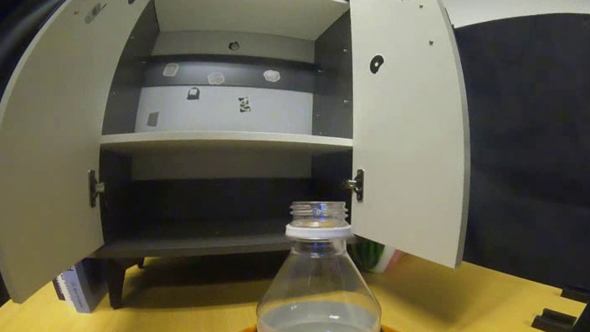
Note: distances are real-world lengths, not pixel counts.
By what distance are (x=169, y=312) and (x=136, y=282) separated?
162mm

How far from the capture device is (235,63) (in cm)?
70.6

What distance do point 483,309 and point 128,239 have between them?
0.713 m

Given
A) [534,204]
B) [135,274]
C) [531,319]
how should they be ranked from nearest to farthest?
[531,319], [135,274], [534,204]

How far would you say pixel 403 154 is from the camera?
36.9 cm

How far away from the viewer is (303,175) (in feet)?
2.431

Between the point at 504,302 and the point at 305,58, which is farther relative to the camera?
the point at 305,58

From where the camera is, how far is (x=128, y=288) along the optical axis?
42.6 centimetres

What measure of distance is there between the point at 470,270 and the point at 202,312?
65.1 centimetres

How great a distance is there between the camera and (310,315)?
9.2 cm

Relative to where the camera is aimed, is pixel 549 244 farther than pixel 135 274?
Yes

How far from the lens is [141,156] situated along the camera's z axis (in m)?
0.598

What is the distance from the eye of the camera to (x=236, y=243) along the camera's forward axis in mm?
449

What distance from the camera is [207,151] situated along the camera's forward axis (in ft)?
2.169

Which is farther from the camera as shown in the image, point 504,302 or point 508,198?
point 508,198

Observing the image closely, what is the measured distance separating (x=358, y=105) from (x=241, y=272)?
19.00 inches

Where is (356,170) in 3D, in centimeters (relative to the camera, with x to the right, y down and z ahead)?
(11.3, 0.7, 49.1)

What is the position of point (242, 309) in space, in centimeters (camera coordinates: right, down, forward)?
(-9.9, 27.7, 39.8)

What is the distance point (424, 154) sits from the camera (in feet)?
1.077

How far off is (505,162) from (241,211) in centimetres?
97.0

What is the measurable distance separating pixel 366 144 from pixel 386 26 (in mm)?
260

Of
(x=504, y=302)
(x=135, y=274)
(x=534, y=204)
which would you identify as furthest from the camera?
(x=534, y=204)

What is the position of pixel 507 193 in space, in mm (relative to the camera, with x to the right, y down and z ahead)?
(812, 78, 790)
